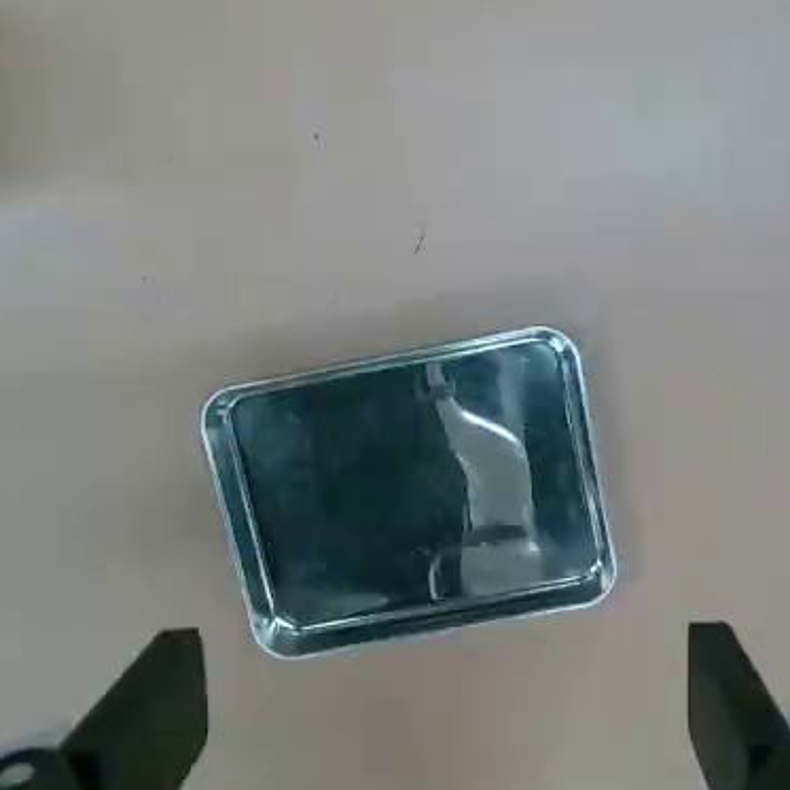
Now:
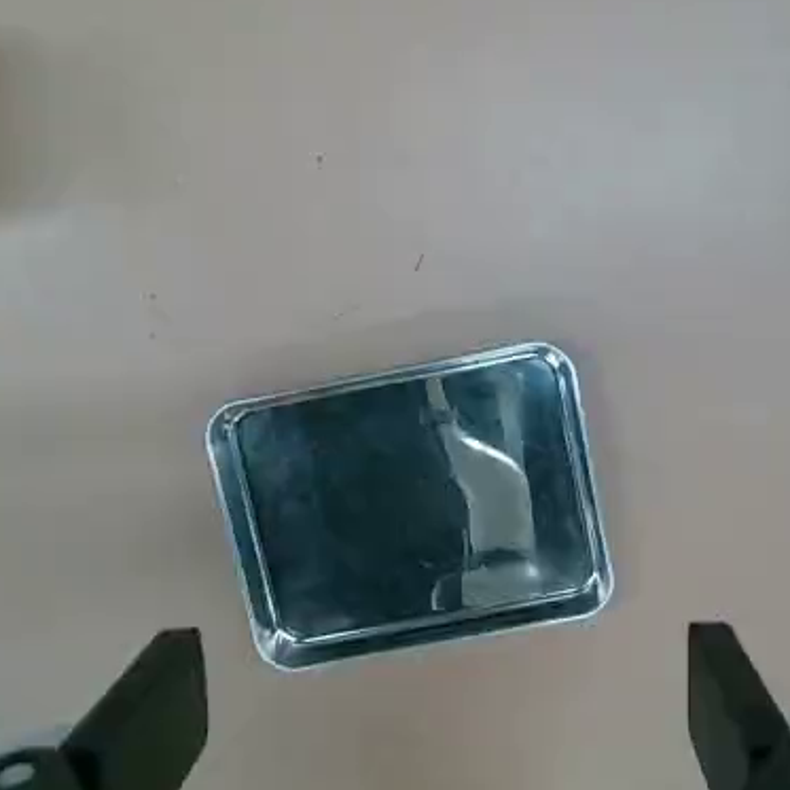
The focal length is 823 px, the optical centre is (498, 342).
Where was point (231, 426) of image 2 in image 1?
[226, 411]
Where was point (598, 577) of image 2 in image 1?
[601, 564]
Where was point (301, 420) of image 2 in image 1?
[298, 405]
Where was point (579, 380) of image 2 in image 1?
[582, 364]
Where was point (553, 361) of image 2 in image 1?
[557, 345]
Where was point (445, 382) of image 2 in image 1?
[446, 366]
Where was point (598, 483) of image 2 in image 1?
[601, 469]
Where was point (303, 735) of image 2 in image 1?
[302, 723]
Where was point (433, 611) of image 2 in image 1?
[431, 599]
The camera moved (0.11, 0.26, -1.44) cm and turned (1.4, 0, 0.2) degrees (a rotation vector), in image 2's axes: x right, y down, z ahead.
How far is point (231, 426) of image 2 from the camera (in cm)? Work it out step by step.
In image 1: (226, 411)
Lens distortion: small
Corrected for the turn = (226, 411) rotated by (-1.4, 0, -0.2) degrees = (226, 432)
Parallax in y = 432 - 426 = 6 px, too small to triangulate
Depth by eye: about 58.7 cm
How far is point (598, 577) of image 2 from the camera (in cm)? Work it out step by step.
In image 1: (601, 564)
Lens distortion: small
Corrected for the turn = (601, 564) rotated by (-1.4, 0, -0.2) degrees = (603, 585)
Parallax in y = 585 - 577 = 8 px, too small to triangulate
Depth by eye: about 60.4 cm
